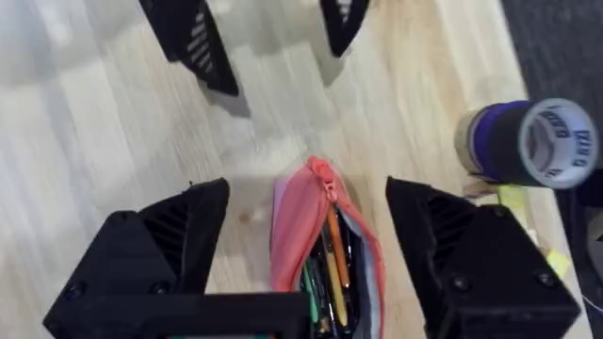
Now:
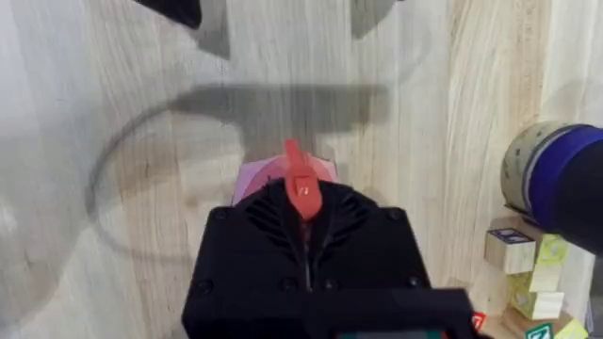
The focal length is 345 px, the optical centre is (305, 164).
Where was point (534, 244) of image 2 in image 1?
[496, 195]
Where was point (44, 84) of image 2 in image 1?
[142, 160]
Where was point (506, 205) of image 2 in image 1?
[469, 174]
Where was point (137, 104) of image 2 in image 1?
[199, 159]
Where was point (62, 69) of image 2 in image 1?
[152, 148]
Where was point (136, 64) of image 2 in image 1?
[195, 135]
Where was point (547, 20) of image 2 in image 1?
[449, 45]
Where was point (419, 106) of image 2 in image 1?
[382, 119]
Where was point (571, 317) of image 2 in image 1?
[550, 248]
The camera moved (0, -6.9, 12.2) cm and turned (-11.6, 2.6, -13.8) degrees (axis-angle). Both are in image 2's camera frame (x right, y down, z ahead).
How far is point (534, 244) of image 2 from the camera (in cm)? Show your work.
In image 1: (496, 195)
Lens distortion: small
With the camera's turn undone = (496, 195) rotated by (11.6, -2.6, 13.8) degrees = (470, 167)
Disparity in y = 167 - 244 = -77 px
Pixels from centre = 167 - 164 = 3 px
Depth = (focal length · move down - pixels from centre · move ahead) / disparity = (345 · (-6.9) - 3 · 12.2) / (-77) = (-2380.5 - 36.6) / (-77) = -2417.1 / (-77) = 31.4 cm
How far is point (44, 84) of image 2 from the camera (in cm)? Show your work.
In image 1: (142, 160)
Lens distortion: small
With the camera's turn undone = (142, 160) rotated by (11.6, -2.6, 13.8) degrees = (131, 45)
Disparity in x = 131 - 44 = 87 px
Pixels from centre = 131 - 305 = -174 px
Depth = (focal length · move right - pixels from centre · move ahead) / disparity = (345 · 0 - (-174) · 12.2) / 87 = (0 - (-2122.8)) / 87 = 2122.8 / 87 = 24.4 cm
